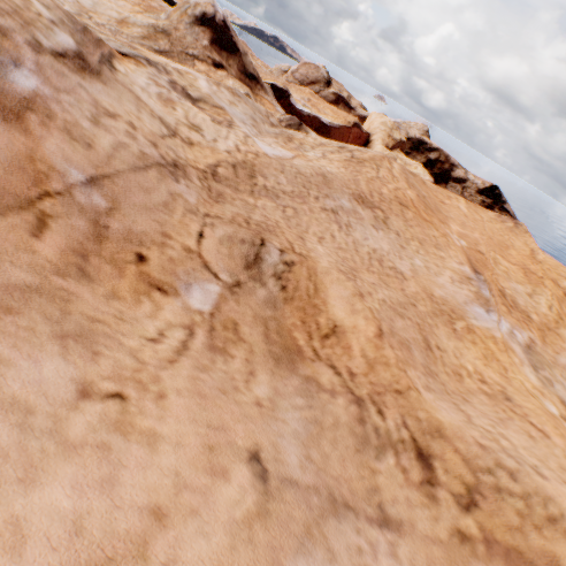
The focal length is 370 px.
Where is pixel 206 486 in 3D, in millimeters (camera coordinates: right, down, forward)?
(-552, 1440, 2633)

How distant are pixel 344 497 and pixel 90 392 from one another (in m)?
2.71

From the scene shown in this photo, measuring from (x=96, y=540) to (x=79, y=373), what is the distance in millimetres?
1155

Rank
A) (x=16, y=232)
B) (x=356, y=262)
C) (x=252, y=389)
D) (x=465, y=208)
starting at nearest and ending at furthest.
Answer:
(x=16, y=232), (x=252, y=389), (x=356, y=262), (x=465, y=208)

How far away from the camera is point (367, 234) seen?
27.9 feet

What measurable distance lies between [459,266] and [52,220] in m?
8.48

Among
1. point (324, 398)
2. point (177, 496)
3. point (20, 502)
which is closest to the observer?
point (20, 502)

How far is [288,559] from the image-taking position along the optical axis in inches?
105

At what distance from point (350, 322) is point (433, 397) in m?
1.58

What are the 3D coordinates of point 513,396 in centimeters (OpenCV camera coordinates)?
(381, 187, 645)

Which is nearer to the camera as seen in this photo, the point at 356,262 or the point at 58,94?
the point at 58,94

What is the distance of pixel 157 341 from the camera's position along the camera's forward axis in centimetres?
370

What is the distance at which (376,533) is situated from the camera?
3749mm

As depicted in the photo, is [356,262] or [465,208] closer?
[356,262]

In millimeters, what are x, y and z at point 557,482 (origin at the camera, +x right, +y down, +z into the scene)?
(3292, 2398, 4743)

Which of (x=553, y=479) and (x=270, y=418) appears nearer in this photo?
(x=270, y=418)

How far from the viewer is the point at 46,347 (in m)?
2.58

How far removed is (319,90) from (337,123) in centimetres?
2180

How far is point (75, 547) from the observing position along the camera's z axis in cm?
177

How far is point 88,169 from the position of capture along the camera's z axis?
4.52 metres

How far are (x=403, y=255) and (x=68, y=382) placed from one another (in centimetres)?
753

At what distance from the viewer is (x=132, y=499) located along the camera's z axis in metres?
2.17

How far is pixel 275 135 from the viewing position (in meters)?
11.5
